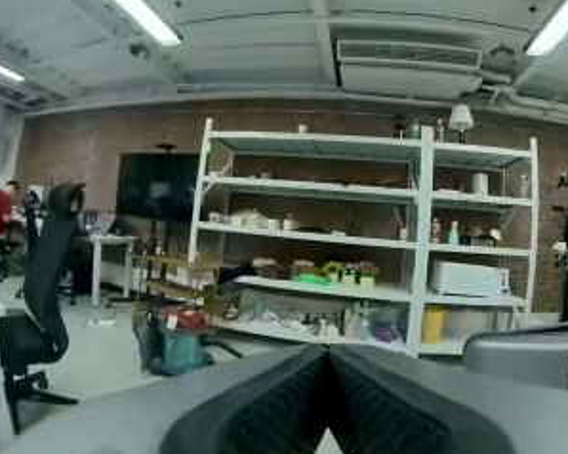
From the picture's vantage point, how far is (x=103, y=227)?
3.207 meters

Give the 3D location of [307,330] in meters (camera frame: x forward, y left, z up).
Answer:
(2.339, -0.185, -0.867)

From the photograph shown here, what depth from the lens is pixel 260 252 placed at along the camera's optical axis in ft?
10.064

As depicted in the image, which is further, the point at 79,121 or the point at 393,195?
the point at 79,121

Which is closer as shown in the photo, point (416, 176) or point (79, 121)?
point (416, 176)

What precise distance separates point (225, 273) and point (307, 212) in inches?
41.44

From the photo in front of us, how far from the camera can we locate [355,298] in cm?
271.8

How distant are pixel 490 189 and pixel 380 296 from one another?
65.06 inches

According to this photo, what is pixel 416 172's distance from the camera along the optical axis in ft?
8.307

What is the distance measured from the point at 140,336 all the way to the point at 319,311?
1647mm

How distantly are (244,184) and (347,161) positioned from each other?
3.577 feet

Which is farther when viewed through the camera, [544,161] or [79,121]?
[79,121]

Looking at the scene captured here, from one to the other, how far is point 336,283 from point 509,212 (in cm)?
189.3

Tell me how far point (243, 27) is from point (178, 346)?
106.62 inches

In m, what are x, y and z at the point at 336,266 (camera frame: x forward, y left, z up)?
(2.536, -0.462, -0.353)

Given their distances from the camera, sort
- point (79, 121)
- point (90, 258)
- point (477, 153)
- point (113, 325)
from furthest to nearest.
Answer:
point (79, 121) → point (90, 258) → point (113, 325) → point (477, 153)

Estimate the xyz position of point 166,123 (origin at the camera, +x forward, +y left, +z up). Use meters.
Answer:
(3.477, 1.523, 1.302)

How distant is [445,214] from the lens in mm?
2567

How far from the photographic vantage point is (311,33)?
7.654ft

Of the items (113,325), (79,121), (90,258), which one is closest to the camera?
(113,325)

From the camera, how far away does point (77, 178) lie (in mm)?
3829

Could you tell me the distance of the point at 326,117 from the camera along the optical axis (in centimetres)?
297.6

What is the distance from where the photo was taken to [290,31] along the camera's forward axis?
7.691 feet
